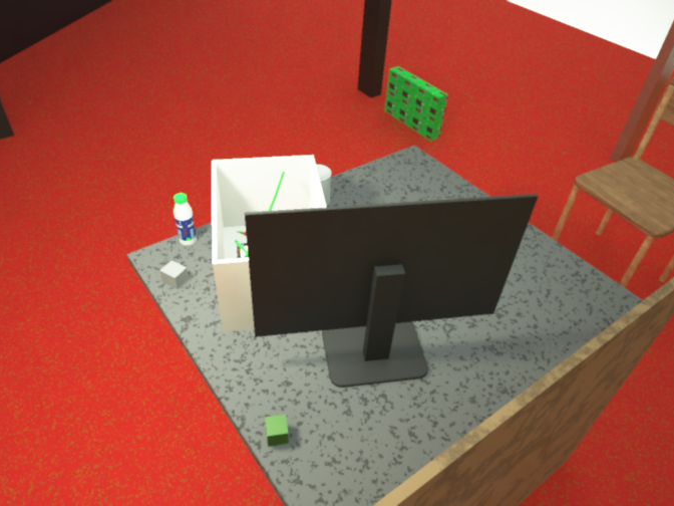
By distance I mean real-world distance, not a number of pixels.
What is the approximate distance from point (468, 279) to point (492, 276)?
5.2cm

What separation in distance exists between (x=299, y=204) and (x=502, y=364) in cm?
68.1

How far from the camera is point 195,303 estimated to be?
1307 mm

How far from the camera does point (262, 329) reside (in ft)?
3.625

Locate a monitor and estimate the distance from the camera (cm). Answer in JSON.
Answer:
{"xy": [380, 275], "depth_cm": 101.4}

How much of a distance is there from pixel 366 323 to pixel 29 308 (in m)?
1.762

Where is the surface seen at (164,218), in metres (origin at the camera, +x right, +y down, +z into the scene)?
(-0.876, -0.176, 2.738)

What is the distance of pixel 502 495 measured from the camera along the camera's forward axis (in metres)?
1.409

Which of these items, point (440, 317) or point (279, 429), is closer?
point (279, 429)

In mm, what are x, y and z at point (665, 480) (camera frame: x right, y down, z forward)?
(1131, 782, 1856)

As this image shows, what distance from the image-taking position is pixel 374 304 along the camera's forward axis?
3.504ft

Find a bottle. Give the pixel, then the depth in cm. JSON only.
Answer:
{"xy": [184, 220], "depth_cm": 140.0}

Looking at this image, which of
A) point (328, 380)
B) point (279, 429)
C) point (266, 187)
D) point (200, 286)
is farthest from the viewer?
point (266, 187)

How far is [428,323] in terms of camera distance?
1298 mm

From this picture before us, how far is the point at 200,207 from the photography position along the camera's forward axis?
2818 millimetres

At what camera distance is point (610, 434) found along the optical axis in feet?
6.479

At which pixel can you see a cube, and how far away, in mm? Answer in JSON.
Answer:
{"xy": [277, 430], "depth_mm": 1032}

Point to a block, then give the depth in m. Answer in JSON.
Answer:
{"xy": [175, 274], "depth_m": 1.315}

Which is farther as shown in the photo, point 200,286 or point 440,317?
point 200,286

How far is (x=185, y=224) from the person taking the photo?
4.625 feet

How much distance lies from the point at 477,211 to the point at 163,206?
217.3 cm
